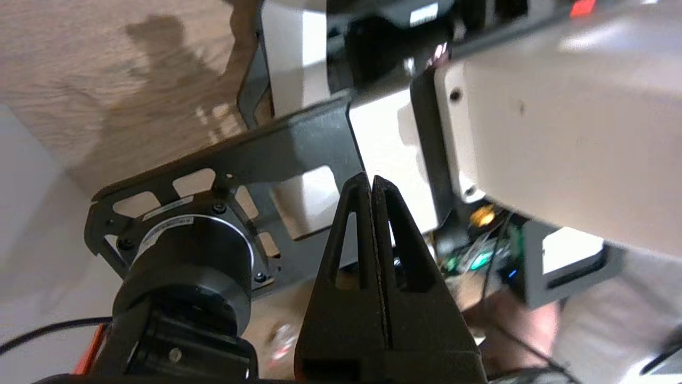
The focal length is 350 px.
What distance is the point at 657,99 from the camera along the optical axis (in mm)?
163

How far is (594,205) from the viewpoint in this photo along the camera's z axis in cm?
21.3

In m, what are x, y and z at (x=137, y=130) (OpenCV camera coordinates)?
(-0.452, -0.144, 0.757)

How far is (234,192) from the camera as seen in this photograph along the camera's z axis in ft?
0.94

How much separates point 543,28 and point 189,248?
33.1cm

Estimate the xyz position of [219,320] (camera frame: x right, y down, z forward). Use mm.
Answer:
(-79, 79, 221)

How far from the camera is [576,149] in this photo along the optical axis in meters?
0.21

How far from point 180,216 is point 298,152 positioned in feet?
0.34

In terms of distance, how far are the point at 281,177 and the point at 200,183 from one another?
65 mm

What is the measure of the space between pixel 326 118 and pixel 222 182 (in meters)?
0.10

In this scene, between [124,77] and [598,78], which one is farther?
[124,77]

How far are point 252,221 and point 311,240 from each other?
55 millimetres

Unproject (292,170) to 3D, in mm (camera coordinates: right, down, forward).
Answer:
(-42, -21, 287)

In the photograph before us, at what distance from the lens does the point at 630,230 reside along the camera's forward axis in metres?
0.20

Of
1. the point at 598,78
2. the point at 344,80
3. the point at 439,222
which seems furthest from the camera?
the point at 344,80

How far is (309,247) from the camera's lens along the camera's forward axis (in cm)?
31.8

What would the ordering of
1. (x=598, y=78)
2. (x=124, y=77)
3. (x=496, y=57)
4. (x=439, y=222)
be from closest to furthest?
(x=598, y=78) < (x=496, y=57) < (x=439, y=222) < (x=124, y=77)

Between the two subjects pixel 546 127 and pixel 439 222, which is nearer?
pixel 546 127

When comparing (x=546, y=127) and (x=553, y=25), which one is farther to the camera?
(x=553, y=25)

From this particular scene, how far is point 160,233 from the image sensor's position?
26.0 centimetres

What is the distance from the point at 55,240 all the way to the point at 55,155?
0.19m

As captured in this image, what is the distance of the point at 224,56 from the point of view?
2.337ft

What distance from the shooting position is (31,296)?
2.048 feet
